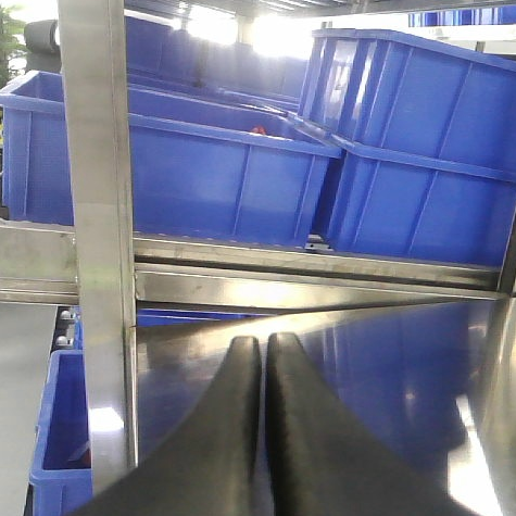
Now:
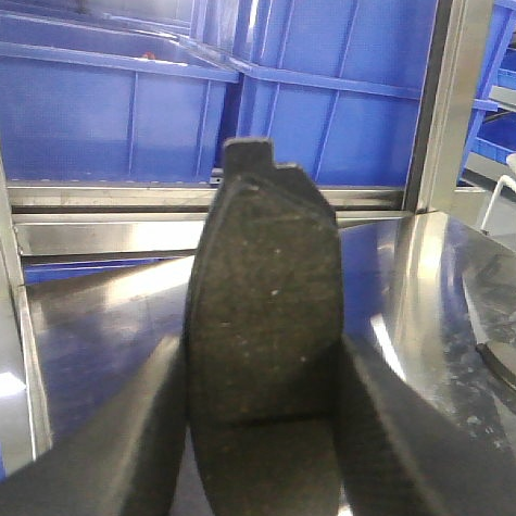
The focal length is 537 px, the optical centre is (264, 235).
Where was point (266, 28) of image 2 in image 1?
[371, 110]
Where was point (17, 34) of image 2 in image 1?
[149, 106]
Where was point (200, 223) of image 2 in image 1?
[294, 284]
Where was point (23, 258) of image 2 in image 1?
[138, 301]
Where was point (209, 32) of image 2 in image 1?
[316, 110]
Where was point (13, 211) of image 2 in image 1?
[135, 259]
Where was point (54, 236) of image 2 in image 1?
[166, 285]
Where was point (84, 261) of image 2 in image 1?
[187, 310]
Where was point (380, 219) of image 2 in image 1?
[473, 299]
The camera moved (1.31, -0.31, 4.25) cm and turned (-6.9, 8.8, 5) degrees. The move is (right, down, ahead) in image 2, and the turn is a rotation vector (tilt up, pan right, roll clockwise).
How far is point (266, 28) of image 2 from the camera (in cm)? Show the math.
Same point in image 1: (371, 110)
Lens distortion: small
Without the rotation = (371, 110) rotated by (6.9, -8.8, -5) degrees = (275, 37)
Disparity in x = 275 − 266 = 9 px, too small to triangulate
Depth ≈ 71.2 cm
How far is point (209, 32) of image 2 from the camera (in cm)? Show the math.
Same point in image 1: (316, 110)
Lens distortion: small
Without the rotation = (316, 110) rotated by (6.9, -8.8, -5) degrees = (219, 39)
Disparity in x = 219 − 209 = 10 px
Pixels from centre = 219 − 264 = -45 px
Depth = (focal length × move right − pixels from centre × move ahead) / disparity = (537 × 1.31 − (-45) × 4.25) / 10 = (703.47 − (-191.25)) / 10 = 894.72 / 10 = 89.5 cm
